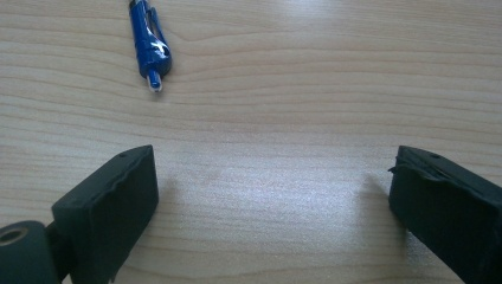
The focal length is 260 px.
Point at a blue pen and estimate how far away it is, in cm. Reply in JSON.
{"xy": [150, 44], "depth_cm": 12.6}
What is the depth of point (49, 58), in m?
0.13
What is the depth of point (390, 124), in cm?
11.6
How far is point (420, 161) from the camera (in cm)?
7.5
